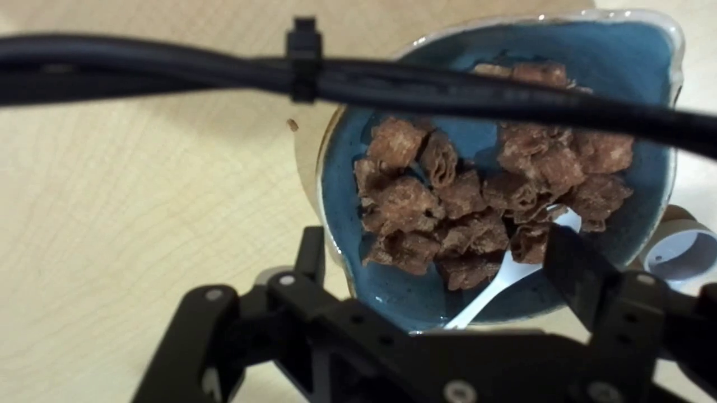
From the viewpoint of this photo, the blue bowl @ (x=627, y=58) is 18.6 cm away.
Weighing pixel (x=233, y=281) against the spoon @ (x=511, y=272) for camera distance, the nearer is the spoon @ (x=511, y=272).
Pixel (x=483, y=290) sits 27.0 cm from the camera.
